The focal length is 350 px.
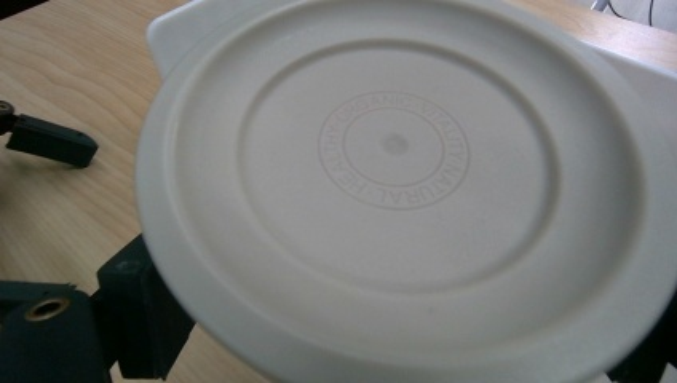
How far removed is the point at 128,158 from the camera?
0.231 metres

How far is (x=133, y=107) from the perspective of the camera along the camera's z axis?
0.850ft

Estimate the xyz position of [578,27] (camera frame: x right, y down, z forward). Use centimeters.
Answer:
(23.6, -16.1, 33.6)

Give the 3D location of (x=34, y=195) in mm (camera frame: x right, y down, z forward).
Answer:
(-188, 2, 214)

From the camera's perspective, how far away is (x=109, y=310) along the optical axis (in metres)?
0.064

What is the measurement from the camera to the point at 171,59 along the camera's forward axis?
173 millimetres

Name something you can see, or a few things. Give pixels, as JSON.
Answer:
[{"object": "round lid", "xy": [399, 184]}]

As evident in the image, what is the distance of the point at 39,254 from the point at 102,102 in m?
0.125

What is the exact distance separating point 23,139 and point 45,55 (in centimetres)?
14.5

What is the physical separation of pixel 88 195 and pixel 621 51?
0.445 m

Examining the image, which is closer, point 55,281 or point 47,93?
point 55,281

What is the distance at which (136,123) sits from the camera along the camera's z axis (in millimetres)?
249

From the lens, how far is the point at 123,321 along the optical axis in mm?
64

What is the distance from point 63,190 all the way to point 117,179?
3.2cm

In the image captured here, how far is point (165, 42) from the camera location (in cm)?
16.6

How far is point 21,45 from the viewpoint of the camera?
301 mm

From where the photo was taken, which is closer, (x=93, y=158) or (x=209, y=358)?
(x=209, y=358)

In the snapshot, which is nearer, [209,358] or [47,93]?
[209,358]
